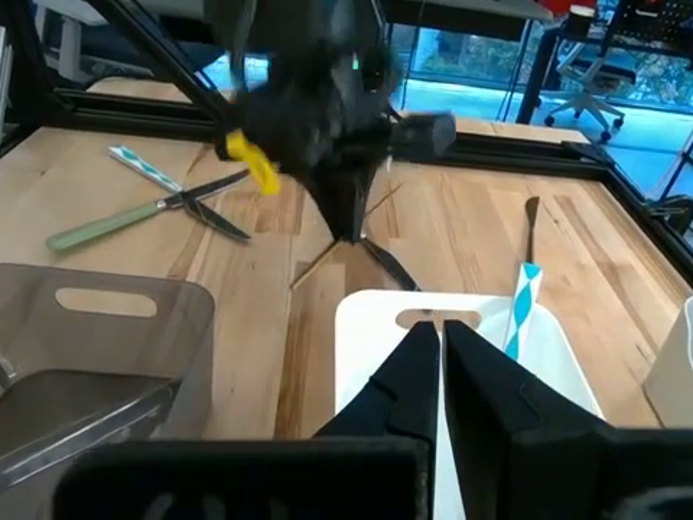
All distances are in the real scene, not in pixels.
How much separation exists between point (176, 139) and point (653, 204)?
1.950ft

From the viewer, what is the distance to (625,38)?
1877mm

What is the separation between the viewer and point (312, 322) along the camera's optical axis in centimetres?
37.7

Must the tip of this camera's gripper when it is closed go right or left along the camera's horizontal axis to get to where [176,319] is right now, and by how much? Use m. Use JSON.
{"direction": "left", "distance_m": 0.128}

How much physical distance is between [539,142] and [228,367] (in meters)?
0.558

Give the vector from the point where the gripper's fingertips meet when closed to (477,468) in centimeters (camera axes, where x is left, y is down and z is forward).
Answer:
(0.2, 1.4, -3.6)

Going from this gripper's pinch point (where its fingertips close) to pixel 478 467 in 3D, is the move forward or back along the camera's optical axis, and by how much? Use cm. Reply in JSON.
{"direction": "back", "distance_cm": 3.6}

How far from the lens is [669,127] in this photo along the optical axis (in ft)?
10.310

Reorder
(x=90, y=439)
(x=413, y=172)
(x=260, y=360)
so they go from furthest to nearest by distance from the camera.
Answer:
1. (x=413, y=172)
2. (x=260, y=360)
3. (x=90, y=439)

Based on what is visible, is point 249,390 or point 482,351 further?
point 249,390

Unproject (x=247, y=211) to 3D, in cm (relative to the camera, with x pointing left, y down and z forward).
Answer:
(9.9, -4.9, 48.9)

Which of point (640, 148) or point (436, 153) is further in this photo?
point (640, 148)

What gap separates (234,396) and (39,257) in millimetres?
220

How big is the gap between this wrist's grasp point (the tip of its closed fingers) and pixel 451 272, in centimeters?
34.2

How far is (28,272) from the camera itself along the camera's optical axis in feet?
0.959

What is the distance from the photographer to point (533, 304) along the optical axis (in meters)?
0.284

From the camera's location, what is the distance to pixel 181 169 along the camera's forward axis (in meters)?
0.543

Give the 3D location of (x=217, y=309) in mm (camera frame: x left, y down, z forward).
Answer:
(100, 39, 380)

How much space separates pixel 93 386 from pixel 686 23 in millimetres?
2431

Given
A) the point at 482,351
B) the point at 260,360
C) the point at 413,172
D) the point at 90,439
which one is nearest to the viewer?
the point at 482,351

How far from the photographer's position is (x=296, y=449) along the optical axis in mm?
35

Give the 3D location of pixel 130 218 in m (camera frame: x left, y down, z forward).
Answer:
(0.199, -0.038, 0.456)

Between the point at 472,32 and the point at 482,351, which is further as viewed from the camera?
the point at 472,32

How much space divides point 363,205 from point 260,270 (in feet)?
0.372

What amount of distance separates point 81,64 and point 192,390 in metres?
1.800

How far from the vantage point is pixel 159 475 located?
0.119ft

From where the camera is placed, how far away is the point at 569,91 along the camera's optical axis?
10.311ft
